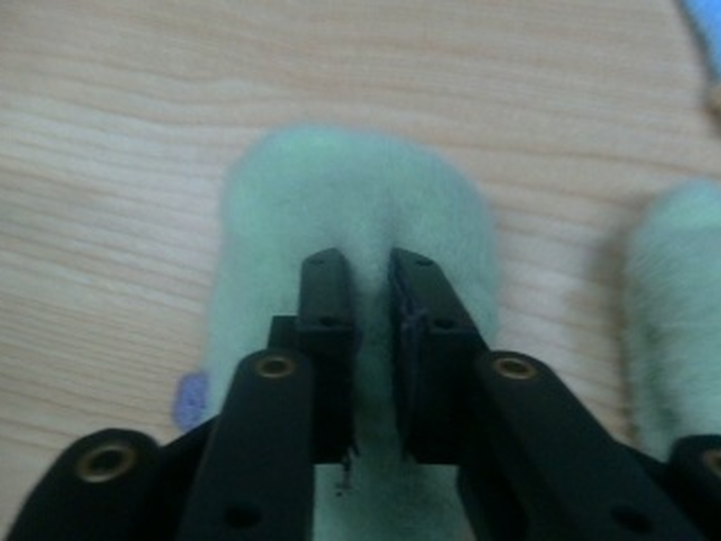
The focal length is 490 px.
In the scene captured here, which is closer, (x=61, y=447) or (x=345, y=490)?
(x=345, y=490)

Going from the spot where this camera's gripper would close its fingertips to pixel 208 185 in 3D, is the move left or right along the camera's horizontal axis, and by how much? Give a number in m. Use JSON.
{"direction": "left", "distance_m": 0.045}

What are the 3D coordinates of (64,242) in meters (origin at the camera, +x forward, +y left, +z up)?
(0.137, 0.088, 0.008)

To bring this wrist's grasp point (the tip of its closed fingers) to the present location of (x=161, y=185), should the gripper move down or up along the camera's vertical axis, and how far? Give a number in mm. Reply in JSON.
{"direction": "up", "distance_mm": 32}

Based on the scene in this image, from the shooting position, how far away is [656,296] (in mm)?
114

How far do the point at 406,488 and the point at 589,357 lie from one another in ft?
0.203

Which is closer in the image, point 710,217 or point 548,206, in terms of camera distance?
point 710,217

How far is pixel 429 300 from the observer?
0.265 ft

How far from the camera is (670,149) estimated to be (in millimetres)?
146

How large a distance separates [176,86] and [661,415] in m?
0.162

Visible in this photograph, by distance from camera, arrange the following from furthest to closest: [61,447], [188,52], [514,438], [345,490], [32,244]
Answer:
[188,52] > [32,244] > [61,447] > [345,490] > [514,438]

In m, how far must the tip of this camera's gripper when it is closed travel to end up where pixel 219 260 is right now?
0.043

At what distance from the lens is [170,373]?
4.80 inches

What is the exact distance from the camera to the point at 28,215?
0.141 meters

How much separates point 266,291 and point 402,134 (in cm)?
7.4

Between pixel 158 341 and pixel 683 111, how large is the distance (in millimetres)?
163

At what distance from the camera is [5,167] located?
0.148 metres

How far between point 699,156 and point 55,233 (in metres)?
0.187

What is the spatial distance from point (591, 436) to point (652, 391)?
0.061 metres

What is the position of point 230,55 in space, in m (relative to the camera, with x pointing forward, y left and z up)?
(0.165, 0.045, 0.074)

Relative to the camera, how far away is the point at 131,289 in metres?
0.131

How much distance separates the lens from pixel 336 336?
72 millimetres

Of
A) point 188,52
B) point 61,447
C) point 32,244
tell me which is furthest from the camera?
point 188,52

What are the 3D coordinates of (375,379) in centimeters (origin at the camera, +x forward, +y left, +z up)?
(9.4, -0.3, -2.1)

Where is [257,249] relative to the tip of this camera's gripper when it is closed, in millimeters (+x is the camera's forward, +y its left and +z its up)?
(-7, 21, 11)

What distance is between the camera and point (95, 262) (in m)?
0.135
